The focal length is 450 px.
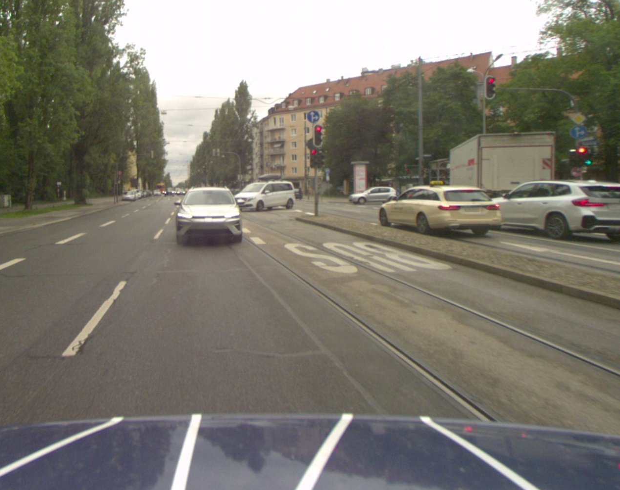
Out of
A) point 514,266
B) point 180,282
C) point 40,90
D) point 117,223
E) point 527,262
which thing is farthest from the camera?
point 40,90

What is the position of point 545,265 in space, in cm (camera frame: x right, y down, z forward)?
(428, 31, 1016)

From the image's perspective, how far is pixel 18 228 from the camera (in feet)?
56.1

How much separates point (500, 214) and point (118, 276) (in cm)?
1044

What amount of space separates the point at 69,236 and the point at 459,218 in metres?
12.6

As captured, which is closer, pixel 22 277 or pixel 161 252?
pixel 22 277

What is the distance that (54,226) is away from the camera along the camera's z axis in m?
19.1

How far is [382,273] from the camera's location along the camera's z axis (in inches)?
353

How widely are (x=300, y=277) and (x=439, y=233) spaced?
8639 millimetres

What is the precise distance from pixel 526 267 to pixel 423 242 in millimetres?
3485

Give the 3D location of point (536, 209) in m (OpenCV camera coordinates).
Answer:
(6.05, -1.11, 14.62)

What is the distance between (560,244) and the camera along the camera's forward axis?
541 inches

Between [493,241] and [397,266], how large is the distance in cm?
560

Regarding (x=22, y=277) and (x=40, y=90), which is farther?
(x=40, y=90)

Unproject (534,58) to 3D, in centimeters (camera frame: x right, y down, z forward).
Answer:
(2209, -1954, 5131)

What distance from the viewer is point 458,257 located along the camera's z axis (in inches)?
396

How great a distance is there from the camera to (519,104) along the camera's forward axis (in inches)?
2165

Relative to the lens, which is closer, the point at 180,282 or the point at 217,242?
the point at 180,282

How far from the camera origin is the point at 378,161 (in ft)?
190

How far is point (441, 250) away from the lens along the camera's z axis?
11.2 m

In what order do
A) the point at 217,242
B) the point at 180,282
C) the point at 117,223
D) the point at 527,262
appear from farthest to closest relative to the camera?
the point at 117,223 → the point at 217,242 → the point at 527,262 → the point at 180,282

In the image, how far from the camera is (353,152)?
55807 millimetres

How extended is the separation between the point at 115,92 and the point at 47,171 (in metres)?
15.7
